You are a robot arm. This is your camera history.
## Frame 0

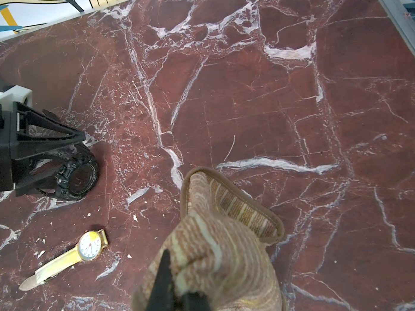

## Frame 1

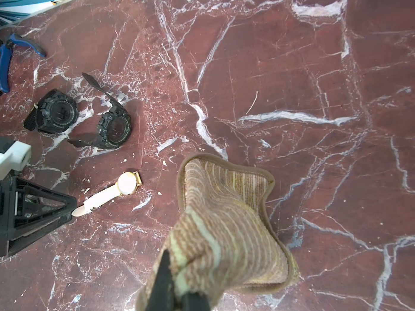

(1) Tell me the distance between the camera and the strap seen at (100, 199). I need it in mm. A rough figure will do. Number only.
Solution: 272
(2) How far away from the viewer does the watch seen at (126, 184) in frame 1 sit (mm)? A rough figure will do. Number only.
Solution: 275
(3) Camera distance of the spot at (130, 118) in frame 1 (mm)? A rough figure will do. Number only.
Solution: 307
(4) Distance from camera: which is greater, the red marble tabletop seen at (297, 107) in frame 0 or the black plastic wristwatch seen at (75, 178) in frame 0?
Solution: red marble tabletop
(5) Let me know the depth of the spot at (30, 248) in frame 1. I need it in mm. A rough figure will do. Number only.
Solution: 290
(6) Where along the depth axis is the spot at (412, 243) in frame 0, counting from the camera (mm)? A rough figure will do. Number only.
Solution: 228
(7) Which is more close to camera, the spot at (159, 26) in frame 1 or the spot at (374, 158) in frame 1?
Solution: spot at (374, 158) in frame 1
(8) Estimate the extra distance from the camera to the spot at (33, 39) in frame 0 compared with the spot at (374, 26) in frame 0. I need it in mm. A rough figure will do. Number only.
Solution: 50
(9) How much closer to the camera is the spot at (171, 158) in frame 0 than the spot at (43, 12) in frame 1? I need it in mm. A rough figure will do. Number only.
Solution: 134
